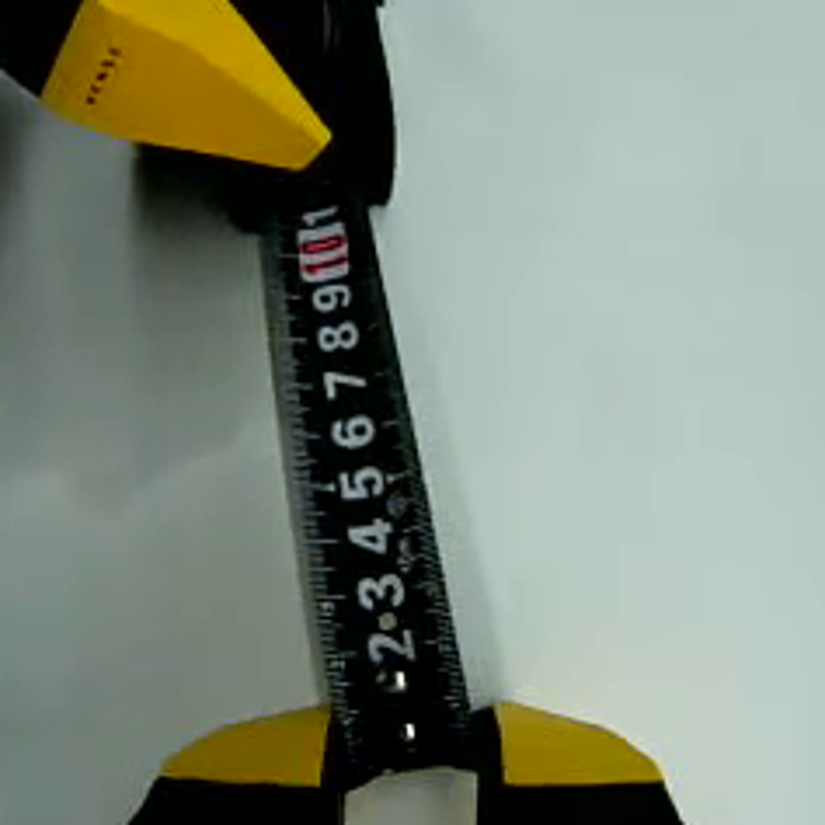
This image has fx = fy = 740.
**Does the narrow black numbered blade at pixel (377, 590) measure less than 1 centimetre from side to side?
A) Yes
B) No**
B) No

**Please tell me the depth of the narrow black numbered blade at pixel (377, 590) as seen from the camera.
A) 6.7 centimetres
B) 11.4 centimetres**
B) 11.4 centimetres

